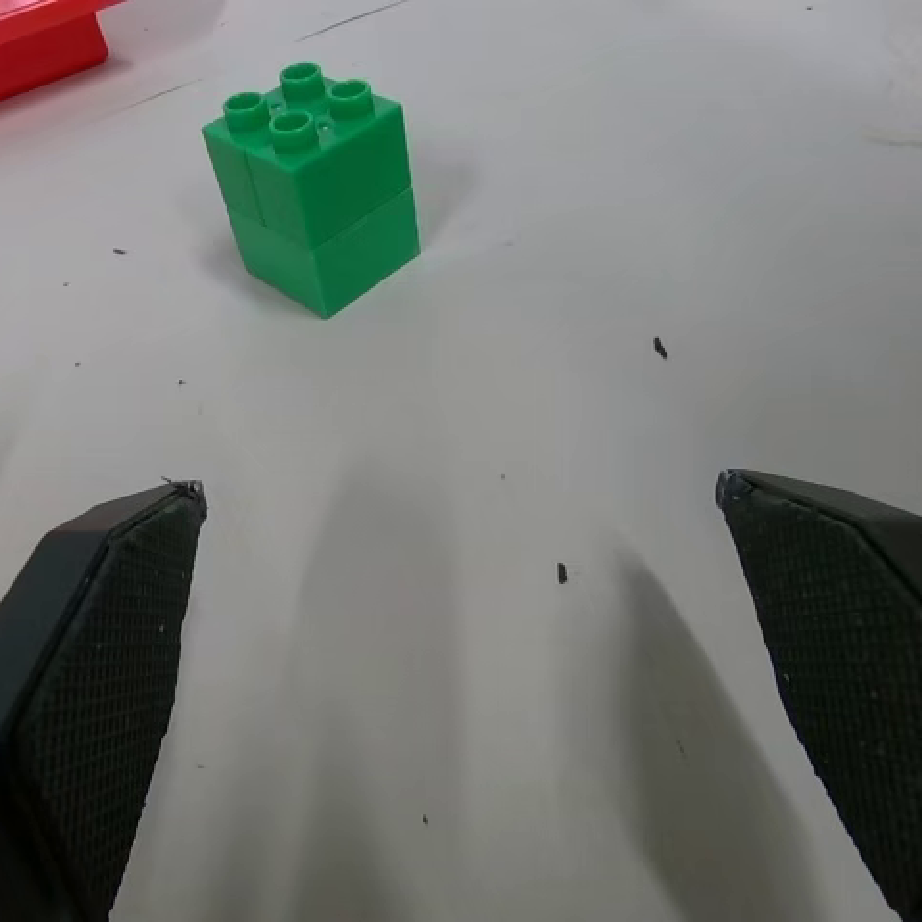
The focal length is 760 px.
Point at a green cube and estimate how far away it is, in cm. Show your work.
Location: (312, 181)
Edge pixels: (284, 69), (359, 295)
Span in pixels = sqrt((359 - 284)**2 + (295 - 69)**2) = 238 px
Physical span ~ 5.0 cm
Distance from the camera = focal length * physical span / span in pixels = 760 * 5.0 / 238 = 16.0 cm
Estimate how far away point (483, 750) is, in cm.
10.8
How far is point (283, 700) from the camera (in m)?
0.115
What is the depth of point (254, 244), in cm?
17.4
